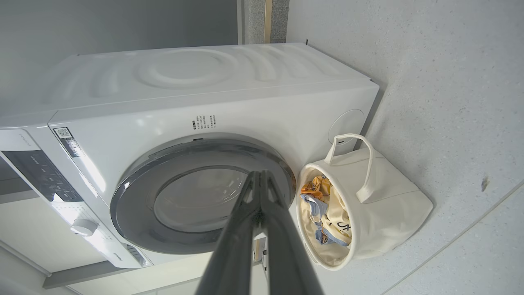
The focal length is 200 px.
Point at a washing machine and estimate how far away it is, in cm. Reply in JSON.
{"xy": [139, 133], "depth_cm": 39.9}
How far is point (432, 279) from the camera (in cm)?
45.5
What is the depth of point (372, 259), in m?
0.655
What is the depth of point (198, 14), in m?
0.927
